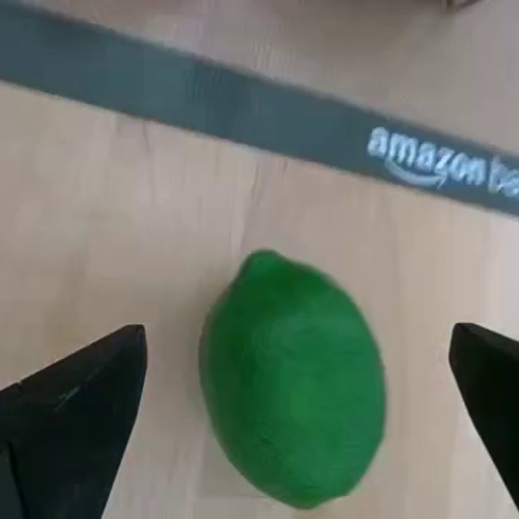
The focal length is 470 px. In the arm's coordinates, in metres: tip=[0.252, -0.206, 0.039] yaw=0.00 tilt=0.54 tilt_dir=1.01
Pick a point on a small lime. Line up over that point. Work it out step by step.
Small lime: at (293, 378)
Going straight down, the gripper lands at: (295, 341)
Offset right in the image ≈ -0.001 m
Offset up in the image ≈ -0.009 m
Image right, in the arm's axes = (cos(yaw), sin(yaw)) = (cos(0.00), sin(0.00)) = (1.000, 0.000)
Image up, in the arm's axes = (-sin(yaw), cos(yaw)) = (0.000, 1.000)
Move = offset right × image right + offset up × image up = -0.001 × (1.000, 0.000) + (-0.009) × (0.000, 1.000) = (-0.001, -0.009) m
Target = tip + move = (0.252, -0.206) + (-0.001, -0.009) = (0.251, -0.215) m
Length of the move = √((-0.001)² + (-0.009)²) = 0.009 m
Lined up before the move (within 0.02 m)? 0.009 < 0.02, so yes
